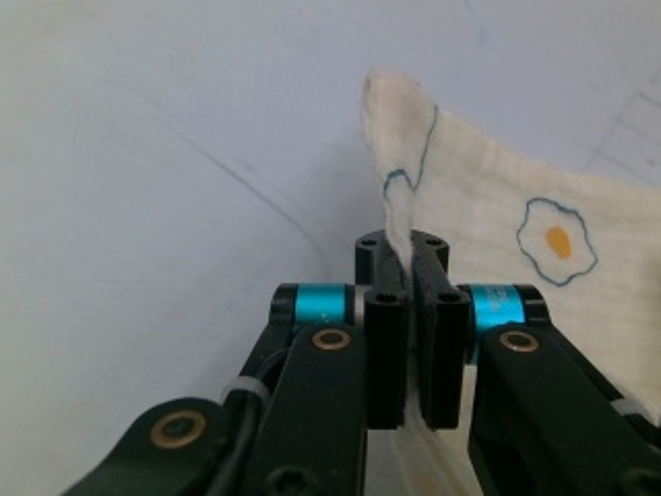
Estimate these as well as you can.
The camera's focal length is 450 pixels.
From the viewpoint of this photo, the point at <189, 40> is 17.9 cm away.
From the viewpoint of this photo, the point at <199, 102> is 16.4 cm away.
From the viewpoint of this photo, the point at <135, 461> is 5.1 cm away.
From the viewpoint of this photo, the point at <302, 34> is 18.3 cm away.
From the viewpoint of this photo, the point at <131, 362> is 12.2 cm away.
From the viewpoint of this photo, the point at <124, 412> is 11.6 cm away.
